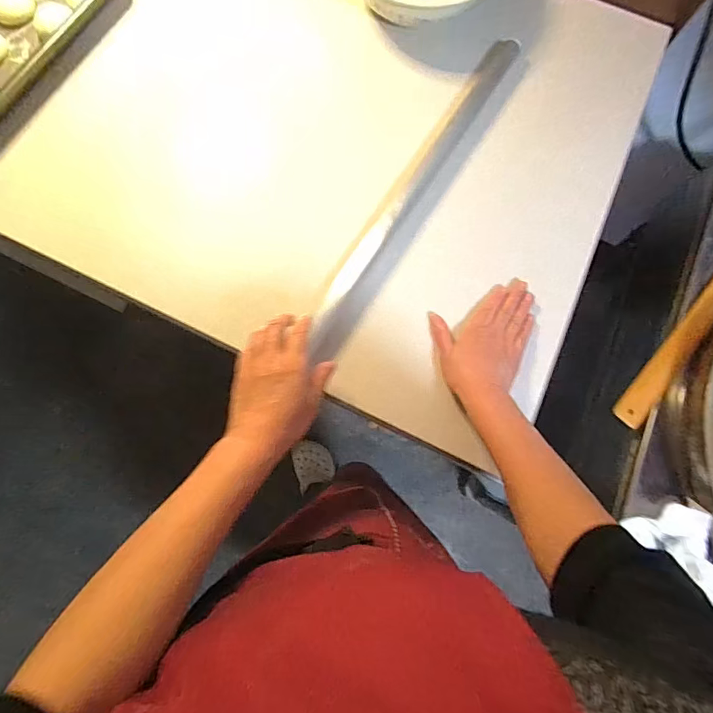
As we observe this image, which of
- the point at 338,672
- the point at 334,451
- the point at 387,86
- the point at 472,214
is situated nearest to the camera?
the point at 338,672

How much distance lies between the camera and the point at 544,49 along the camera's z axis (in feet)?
2.188

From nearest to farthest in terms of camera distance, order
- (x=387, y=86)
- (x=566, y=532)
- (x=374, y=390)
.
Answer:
(x=566, y=532) < (x=374, y=390) < (x=387, y=86)

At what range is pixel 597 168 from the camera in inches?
25.00

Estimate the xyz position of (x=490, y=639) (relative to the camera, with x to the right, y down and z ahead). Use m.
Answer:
(0.065, 0.135, 0.224)

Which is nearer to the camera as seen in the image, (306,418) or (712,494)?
(306,418)

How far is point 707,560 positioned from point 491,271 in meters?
0.488

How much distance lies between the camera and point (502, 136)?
64.7cm

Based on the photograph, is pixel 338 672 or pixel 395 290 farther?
pixel 395 290

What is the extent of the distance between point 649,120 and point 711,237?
320mm

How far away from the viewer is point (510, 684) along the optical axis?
198 mm

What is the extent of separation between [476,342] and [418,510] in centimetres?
99.2

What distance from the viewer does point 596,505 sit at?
41.2cm

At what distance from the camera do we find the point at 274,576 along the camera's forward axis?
1.129 feet

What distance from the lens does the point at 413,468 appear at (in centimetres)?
143.0

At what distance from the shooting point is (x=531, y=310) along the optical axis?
0.585 meters

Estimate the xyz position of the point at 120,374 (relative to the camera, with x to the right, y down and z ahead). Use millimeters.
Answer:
(-921, 59, 1728)

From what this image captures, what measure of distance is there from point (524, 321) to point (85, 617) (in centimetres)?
53.1

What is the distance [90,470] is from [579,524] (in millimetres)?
1705

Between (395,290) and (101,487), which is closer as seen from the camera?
(395,290)

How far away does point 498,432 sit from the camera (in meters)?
0.481

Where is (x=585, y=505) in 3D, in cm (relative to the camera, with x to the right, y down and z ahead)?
(21.1, 13.4, 41.3)

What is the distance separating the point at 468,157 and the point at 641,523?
56.5 cm
